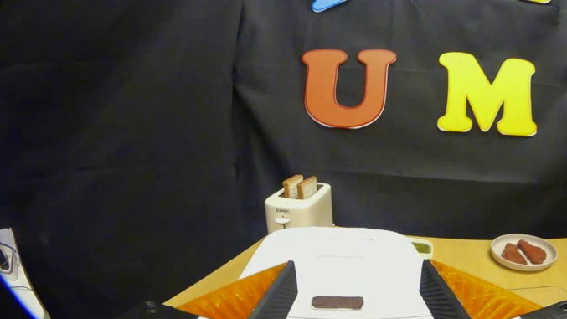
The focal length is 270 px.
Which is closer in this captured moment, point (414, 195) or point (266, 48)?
point (414, 195)

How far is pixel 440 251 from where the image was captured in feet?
1.90

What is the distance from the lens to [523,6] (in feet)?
1.61

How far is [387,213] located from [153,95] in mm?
865

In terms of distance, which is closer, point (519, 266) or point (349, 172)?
point (519, 266)

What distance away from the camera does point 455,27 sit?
649 mm

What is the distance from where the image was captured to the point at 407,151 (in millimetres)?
773

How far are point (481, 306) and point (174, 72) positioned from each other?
911 millimetres

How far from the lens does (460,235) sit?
2.337 feet

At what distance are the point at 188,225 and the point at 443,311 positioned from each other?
900 millimetres

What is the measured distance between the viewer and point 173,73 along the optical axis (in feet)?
2.54

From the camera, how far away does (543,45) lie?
1.617 ft

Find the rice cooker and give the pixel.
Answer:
(345, 313)

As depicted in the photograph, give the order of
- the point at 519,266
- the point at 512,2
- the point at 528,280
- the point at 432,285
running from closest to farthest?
the point at 432,285, the point at 528,280, the point at 519,266, the point at 512,2

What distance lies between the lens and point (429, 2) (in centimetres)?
66.4

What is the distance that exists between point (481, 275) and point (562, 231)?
534mm

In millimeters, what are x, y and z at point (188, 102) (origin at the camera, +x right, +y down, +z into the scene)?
(-327, -201, 829)

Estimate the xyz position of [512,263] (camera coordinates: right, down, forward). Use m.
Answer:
(0.508, 0.300, 0.409)
